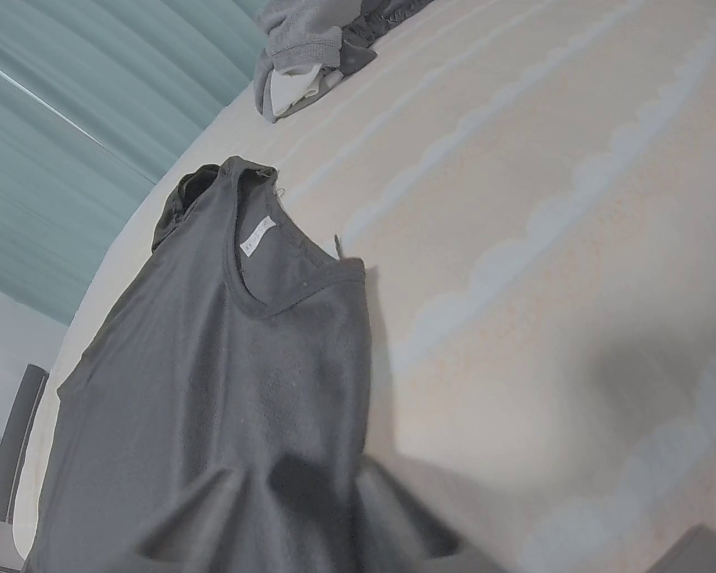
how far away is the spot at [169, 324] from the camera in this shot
About 8.3 in

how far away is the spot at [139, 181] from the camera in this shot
About 52.0 in

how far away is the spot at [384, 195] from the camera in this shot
About 6.3 in

